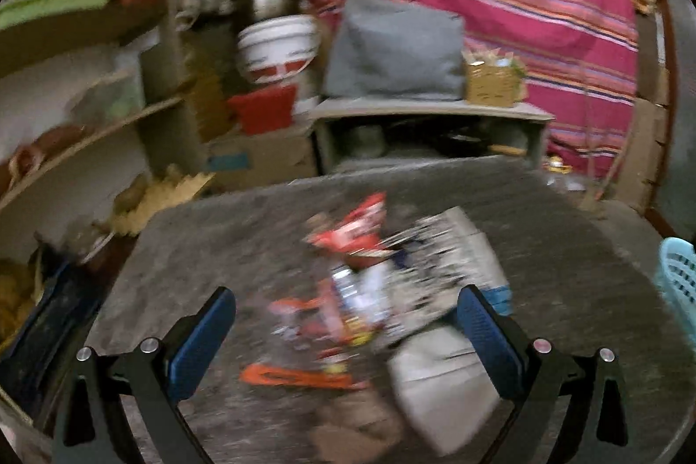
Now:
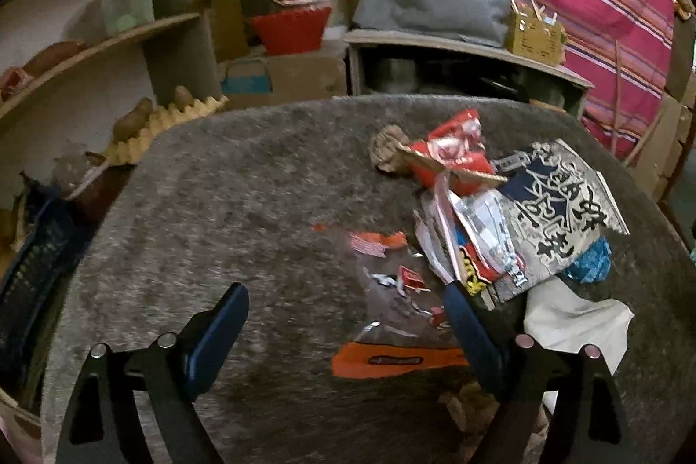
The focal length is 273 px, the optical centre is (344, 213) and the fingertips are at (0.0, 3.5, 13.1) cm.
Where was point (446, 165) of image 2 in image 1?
[341, 248]
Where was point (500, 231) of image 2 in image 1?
[379, 295]
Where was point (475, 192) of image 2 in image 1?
[368, 265]
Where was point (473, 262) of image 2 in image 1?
[356, 320]
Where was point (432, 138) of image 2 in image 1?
[343, 224]
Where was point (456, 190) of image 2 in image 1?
[353, 265]
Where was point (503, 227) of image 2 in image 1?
[383, 291]
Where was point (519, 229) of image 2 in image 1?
[397, 292]
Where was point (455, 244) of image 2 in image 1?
[336, 308]
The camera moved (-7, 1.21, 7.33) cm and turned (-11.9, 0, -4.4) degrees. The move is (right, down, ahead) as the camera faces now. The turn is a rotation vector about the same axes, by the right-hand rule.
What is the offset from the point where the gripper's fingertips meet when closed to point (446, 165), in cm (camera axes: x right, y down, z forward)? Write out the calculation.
Same point in image 1: (341, 248)
Lens distortion: too large to triangulate
Depth ≈ 16.8 cm
Right of the camera ≈ 6.7 cm
Down from the camera ≈ -3.2 cm
Offset = (right, down, depth) - fingertips = (6.7, -3.2, 16.8) - (0.0, 3.5, 13.1) = (6.7, -6.7, 3.7) cm
If I closed now, would that point be between the fingertips? no
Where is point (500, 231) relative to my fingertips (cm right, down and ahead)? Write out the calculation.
Same point in image 1: (379, 295)
Lens distortion: too large to triangulate
Depth ≈ 14.2 cm
Right of the camera ≈ 9.2 cm
Down from the camera ≈ 1.0 cm
Offset = (right, down, depth) - fingertips = (9.2, 1.0, 14.2) - (0.0, 3.5, 13.1) = (9.2, -2.5, 1.1) cm
If I closed now, would that point be between the fingertips? no
